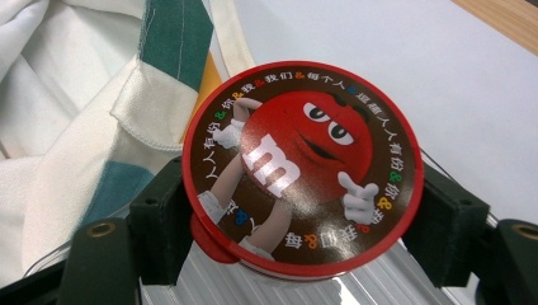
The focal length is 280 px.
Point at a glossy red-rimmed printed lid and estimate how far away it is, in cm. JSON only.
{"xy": [303, 176], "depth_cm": 7.7}
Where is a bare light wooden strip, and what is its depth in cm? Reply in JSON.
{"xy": [510, 15], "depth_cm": 28.2}
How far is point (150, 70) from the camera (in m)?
0.13
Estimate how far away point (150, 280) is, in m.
0.07
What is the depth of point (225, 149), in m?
0.08
